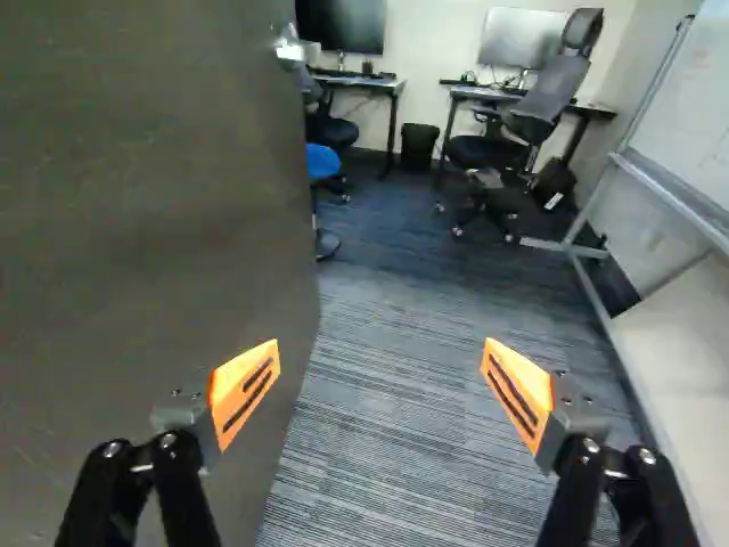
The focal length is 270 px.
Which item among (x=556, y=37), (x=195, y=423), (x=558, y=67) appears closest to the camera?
(x=195, y=423)

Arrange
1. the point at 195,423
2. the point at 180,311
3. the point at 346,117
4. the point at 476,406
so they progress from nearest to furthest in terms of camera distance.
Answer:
the point at 195,423
the point at 180,311
the point at 476,406
the point at 346,117

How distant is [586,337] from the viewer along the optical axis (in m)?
1.310

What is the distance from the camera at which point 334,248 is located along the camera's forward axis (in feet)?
5.274

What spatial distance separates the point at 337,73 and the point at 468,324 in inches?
99.48

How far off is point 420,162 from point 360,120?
801 mm

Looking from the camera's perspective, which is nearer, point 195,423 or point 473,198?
point 195,423

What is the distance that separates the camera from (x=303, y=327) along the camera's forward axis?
38.55 inches

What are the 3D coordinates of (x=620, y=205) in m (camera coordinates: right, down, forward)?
(1.592, -0.512, 1.733)

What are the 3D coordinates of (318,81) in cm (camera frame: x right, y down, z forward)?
(-44.8, -161.0, 213.6)

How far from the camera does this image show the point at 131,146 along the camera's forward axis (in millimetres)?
255

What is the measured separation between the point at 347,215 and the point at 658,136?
5.573 ft

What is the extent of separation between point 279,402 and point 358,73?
9.568 ft

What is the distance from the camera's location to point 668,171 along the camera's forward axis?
1045mm

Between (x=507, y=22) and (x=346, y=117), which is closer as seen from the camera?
(x=507, y=22)

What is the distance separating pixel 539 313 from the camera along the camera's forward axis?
55.53 inches

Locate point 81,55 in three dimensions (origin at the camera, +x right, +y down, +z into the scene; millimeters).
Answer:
(-228, -179, 198)

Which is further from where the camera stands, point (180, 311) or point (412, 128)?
point (412, 128)

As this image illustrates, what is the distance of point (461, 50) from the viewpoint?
7.480ft

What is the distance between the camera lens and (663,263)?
4.322 feet

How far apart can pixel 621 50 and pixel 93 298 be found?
3.382 m

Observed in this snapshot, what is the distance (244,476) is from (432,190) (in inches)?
96.05

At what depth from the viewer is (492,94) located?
6.865ft
